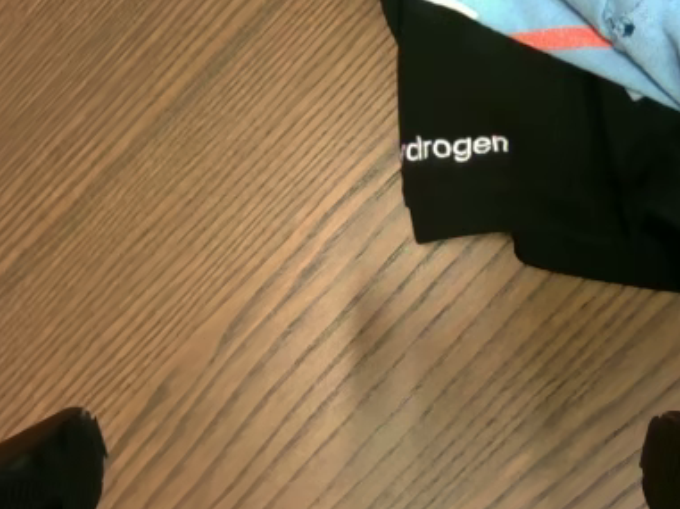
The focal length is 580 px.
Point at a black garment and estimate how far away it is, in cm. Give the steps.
Position in the image: (573, 179)
Edge pixels: (514, 247), (595, 76)
Size in the image = √((595 - 514)² + (247 - 76)²) = 189 px
Actual size ≈ 7.0 cm
Depth = focal length × actual size / size in the image = 580 × 7.0 / 189 = 21.5 cm
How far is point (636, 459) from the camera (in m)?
0.215
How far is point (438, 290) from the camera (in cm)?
23.2
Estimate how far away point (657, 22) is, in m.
0.193
